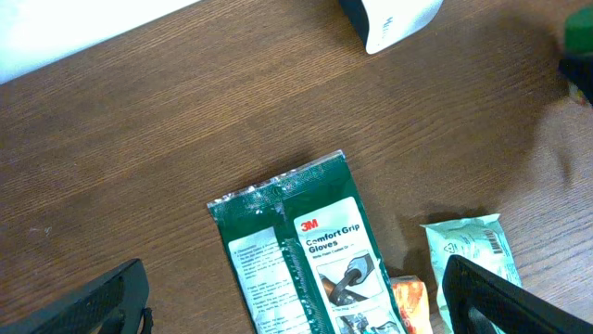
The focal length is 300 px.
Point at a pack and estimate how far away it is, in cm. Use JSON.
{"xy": [308, 265], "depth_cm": 27.2}
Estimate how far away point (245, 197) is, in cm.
28.9
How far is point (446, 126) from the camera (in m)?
0.32
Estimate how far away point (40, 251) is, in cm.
29.9
